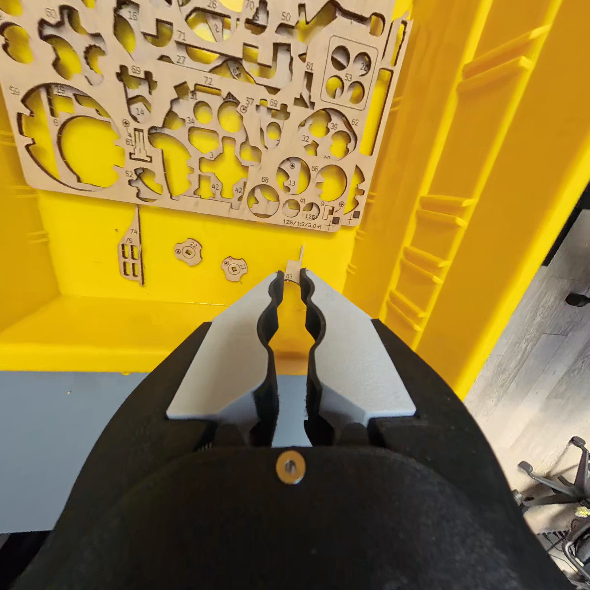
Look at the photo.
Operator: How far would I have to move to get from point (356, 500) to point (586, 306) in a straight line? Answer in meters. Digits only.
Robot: 1.915
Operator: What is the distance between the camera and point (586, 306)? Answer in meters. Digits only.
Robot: 1.265
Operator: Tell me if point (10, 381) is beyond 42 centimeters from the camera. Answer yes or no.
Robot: no
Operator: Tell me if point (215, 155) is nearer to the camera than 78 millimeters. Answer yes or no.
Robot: no
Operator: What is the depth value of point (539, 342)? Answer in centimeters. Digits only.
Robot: 132.0
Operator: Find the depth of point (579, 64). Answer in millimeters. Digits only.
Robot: 63
